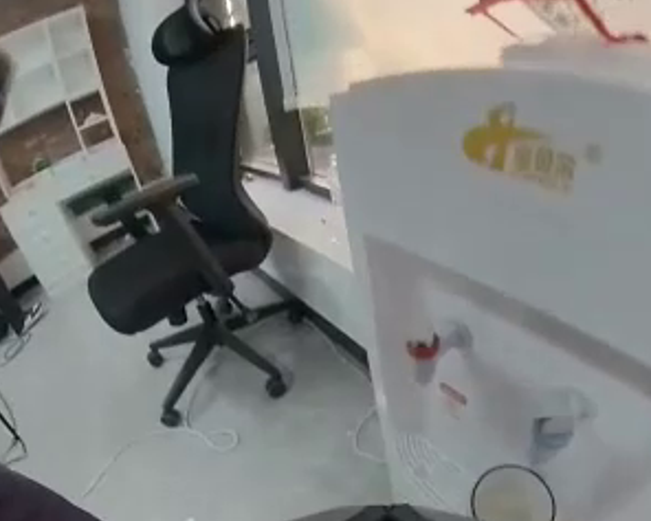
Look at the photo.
**Check which of pixel (x=95, y=403) and pixel (x=240, y=431) is farther from the camera.**
The more distant is pixel (x=95, y=403).

**Ranking pixel (x=357, y=497) and pixel (x=265, y=315) by distance from the camera, which comes out farther?**
The farther one is pixel (x=265, y=315).

**For pixel (x=291, y=306) and pixel (x=425, y=284), whose distance to the camera is larger?**
The farther one is pixel (x=291, y=306).

**Find the distance between pixel (x=174, y=293) and the camera.**
Approximately 34.7 in.

